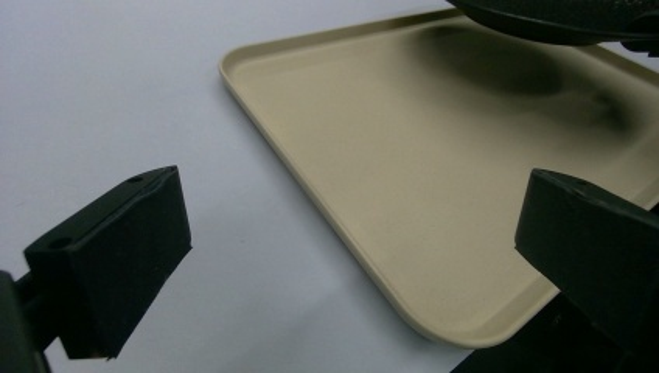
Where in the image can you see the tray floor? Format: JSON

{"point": [404, 154]}

